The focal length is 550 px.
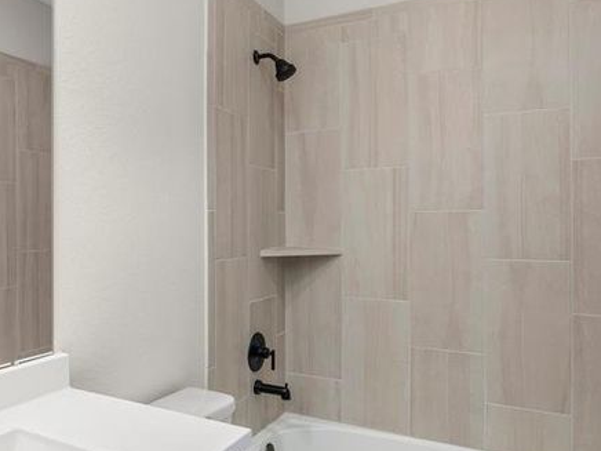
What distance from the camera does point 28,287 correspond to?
118cm

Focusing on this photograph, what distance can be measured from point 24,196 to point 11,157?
9 centimetres

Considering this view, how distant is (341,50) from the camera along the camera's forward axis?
2.59 meters

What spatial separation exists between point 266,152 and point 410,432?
1340 mm

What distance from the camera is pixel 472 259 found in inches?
94.6

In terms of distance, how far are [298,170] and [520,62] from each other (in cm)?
98

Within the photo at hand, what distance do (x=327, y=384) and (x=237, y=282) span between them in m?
0.75

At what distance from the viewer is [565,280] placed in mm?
2306

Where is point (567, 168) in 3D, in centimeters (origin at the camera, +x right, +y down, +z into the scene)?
(97, -21, 230)

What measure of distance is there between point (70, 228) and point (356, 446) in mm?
1683

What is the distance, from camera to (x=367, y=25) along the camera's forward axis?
2544mm

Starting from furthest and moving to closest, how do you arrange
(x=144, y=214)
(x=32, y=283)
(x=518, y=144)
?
(x=518, y=144)
(x=144, y=214)
(x=32, y=283)

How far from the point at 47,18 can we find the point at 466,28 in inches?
68.9

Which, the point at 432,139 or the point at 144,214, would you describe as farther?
the point at 432,139

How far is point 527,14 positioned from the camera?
2.34m

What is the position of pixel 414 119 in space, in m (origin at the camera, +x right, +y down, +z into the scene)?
(0.46, -0.45, 2.47)

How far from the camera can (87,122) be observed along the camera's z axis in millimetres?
1355

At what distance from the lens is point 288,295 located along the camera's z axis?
8.70 feet

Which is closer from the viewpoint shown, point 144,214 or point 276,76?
point 144,214

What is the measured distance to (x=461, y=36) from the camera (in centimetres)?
241

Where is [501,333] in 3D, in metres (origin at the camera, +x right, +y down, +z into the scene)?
(0.76, 0.42, 2.37)

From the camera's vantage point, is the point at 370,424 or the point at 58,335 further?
the point at 370,424

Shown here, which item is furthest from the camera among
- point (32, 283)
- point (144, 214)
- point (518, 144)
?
point (518, 144)
